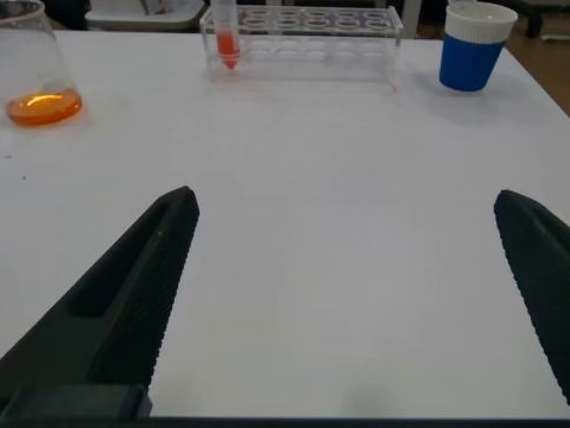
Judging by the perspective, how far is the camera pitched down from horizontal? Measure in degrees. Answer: About 44 deg
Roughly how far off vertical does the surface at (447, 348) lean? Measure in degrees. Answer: About 90 deg
